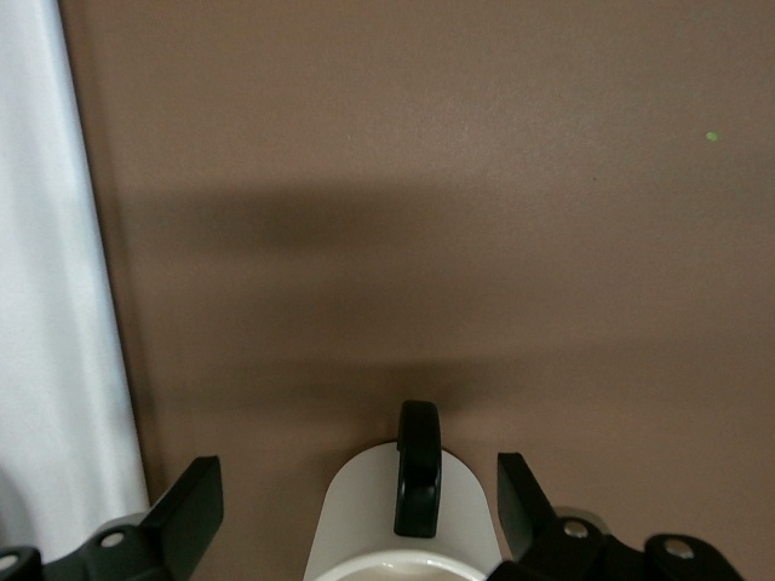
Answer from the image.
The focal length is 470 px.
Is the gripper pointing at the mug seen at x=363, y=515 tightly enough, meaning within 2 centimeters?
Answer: Nope
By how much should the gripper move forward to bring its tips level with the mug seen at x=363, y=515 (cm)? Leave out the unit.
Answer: 2.6
